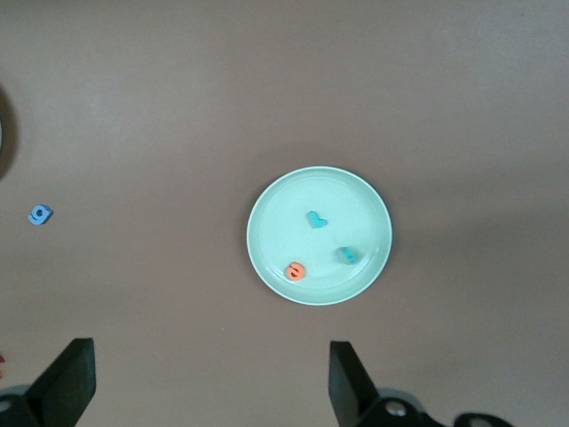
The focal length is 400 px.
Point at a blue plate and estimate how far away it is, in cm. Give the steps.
Position in the image: (318, 218)
Edges: (247, 235), (391, 235)
Size in the image = 391 - 247 = 144 px
Actual size ≈ 19.8 cm
Depth = focal length · actual size / size in the image = 400 · 19.8 / 144 = 55.0 cm
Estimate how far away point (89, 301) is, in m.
0.631
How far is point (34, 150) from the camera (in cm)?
59.1
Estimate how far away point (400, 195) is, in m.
0.553
